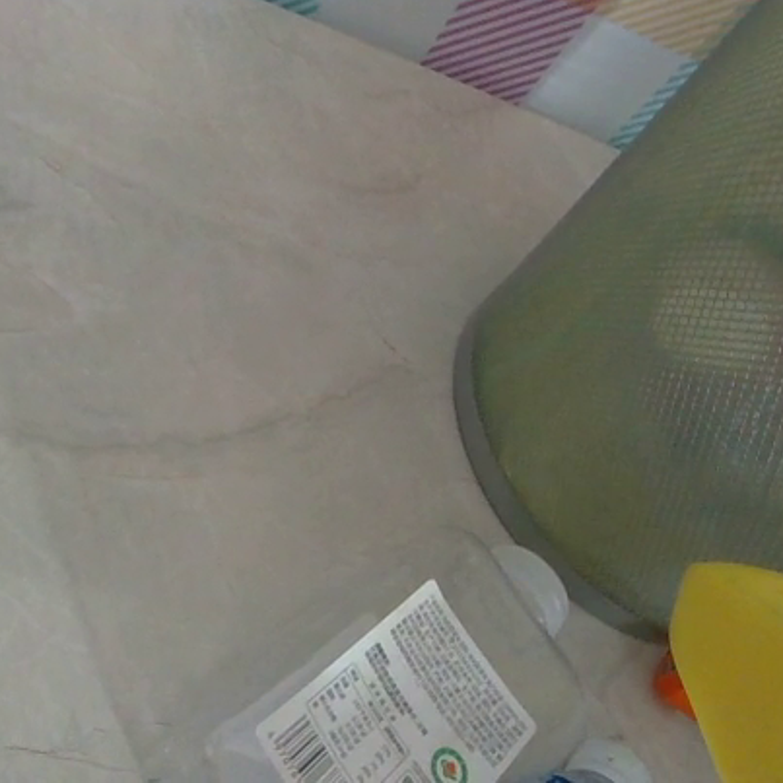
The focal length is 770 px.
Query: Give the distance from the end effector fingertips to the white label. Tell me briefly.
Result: Around 181 mm, I'd say.
